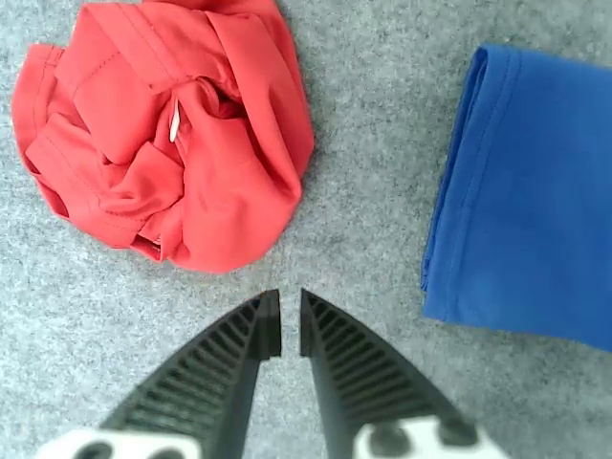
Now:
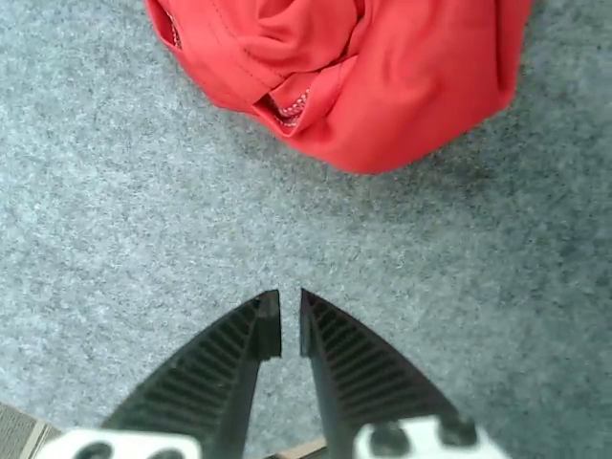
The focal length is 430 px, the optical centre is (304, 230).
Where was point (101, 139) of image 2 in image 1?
[37, 296]
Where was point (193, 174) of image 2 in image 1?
[113, 303]
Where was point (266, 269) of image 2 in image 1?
hidden
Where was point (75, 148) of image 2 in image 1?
[19, 309]
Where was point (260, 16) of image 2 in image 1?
[110, 187]
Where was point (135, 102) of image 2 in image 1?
[55, 262]
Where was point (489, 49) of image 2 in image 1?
[259, 172]
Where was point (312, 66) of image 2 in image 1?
[164, 205]
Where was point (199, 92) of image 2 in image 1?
[99, 241]
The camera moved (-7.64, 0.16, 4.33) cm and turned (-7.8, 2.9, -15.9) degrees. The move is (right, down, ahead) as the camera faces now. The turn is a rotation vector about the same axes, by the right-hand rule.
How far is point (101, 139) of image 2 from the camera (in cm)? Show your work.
Same point in image 1: (37, 296)
Lens distortion: small
Corrected for the turn = (37, 296) rotated by (7.8, -2.9, 15.9) degrees = (6, 158)
Disparity in x = 6 - 101 = -95 px
Pixels from centre = 6 - 304 = -298 px
Depth = (focal length * move right - pixels from centre * move ahead) / disparity = (430 * (-7.64) - (-298) * 4.33) / (-95) = (-3285.2 - (-1290.34)) / (-95) = -1994.86 / (-95) = 21.0 cm
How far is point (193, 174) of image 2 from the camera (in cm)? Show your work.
Same point in image 1: (113, 303)
Lens distortion: small
Corrected for the turn = (113, 303) rotated by (7.8, -2.9, 15.9) degrees = (83, 187)
Disparity in x = 83 - 193 = -110 px
Pixels from centre = 83 - 304 = -221 px
Depth = (focal length * move right - pixels from centre * move ahead) / disparity = (430 * (-7.64) - (-221) * 4.33) / (-110) = (-3285.2 - (-956.93)) / (-110) = -2328.27 / (-110) = 21.2 cm
